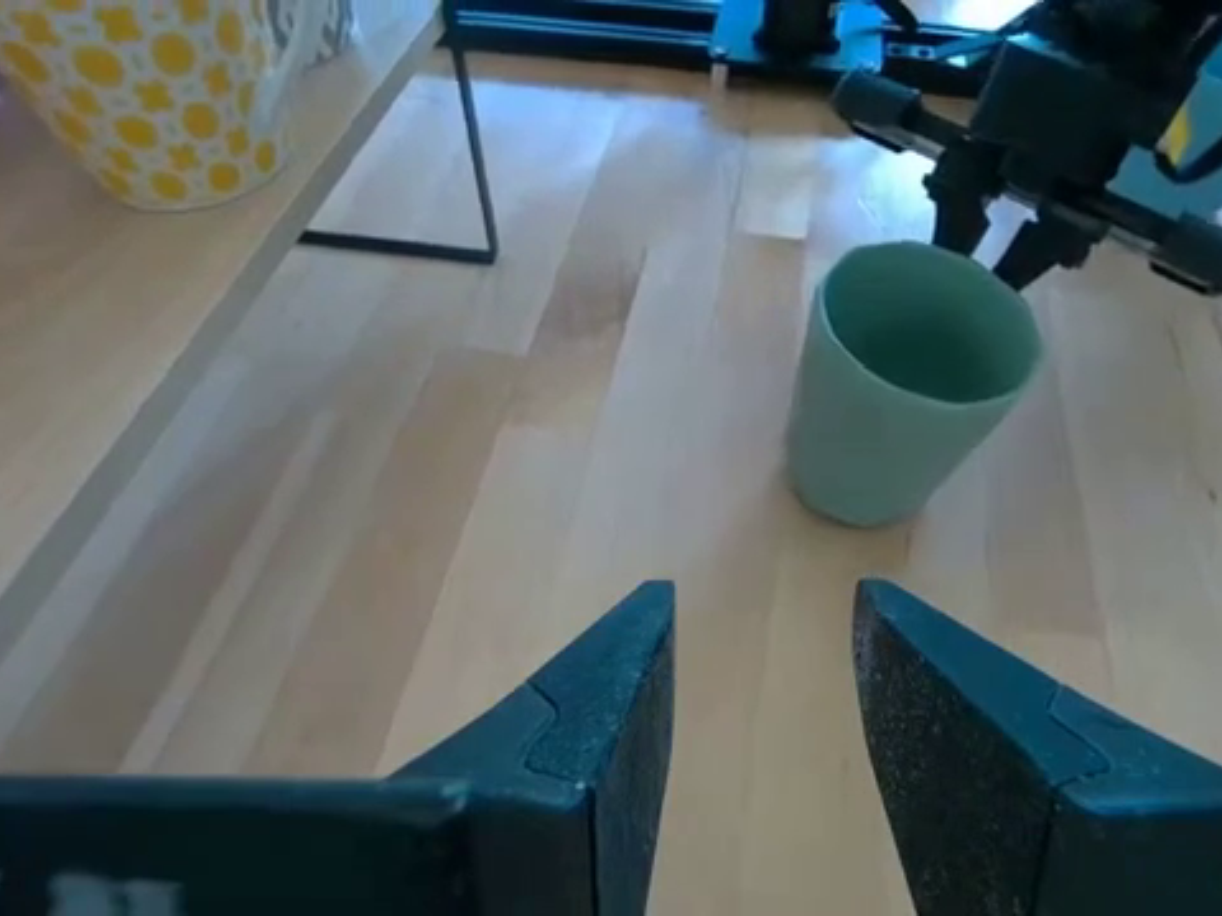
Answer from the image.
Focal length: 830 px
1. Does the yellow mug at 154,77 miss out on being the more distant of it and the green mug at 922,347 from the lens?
yes
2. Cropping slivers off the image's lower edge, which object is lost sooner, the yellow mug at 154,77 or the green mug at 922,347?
the green mug
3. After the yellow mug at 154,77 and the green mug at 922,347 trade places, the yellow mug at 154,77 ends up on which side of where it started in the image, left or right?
right
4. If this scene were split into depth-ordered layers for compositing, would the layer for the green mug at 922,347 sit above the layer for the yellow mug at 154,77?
no
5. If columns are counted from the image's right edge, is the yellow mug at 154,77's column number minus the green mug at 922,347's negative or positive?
positive
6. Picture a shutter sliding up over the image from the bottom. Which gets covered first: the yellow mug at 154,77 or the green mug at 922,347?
the green mug
